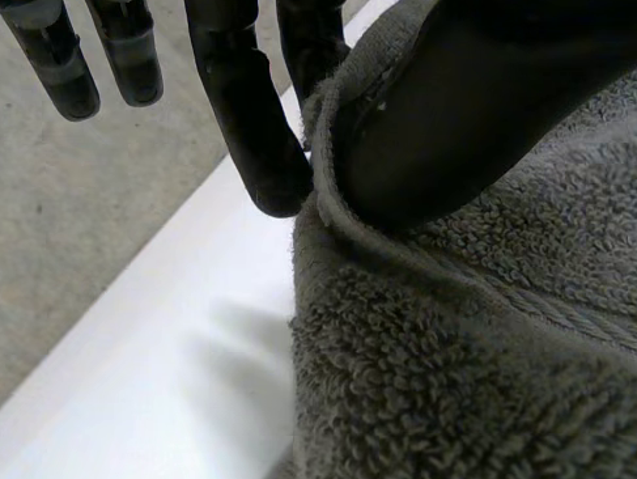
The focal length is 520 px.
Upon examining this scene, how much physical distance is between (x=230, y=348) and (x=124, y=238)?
0.966ft

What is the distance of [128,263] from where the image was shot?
0.525m

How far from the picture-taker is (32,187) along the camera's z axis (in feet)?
1.552

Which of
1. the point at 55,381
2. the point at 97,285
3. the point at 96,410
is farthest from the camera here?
the point at 97,285

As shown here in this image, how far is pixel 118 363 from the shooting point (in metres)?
0.361

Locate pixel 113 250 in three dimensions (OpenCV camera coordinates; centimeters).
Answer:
(-21.1, 1.1, 51.7)

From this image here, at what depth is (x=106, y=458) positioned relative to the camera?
27.8 cm

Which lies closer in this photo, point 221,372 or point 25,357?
point 221,372

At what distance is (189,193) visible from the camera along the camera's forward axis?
0.560 meters

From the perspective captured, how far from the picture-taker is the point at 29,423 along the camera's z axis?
15.26 inches

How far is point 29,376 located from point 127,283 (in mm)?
131

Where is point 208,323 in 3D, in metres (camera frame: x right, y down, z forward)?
(-0.069, 0.053, 0.317)

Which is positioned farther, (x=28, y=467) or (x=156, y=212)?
(x=156, y=212)

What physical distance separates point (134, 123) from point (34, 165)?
0.105 meters

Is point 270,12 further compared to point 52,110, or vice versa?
point 270,12

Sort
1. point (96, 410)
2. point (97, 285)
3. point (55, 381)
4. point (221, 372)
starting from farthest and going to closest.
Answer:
point (97, 285), point (55, 381), point (96, 410), point (221, 372)

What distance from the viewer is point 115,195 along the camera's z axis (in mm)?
517

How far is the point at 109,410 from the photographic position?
0.316m

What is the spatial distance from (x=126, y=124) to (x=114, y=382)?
0.286 meters

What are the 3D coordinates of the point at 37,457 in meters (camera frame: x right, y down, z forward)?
(-0.191, 0.148, 0.335)

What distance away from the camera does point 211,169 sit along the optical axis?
573 mm

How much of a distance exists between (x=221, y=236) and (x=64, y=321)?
0.683 ft

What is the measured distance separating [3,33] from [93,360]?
309 millimetres
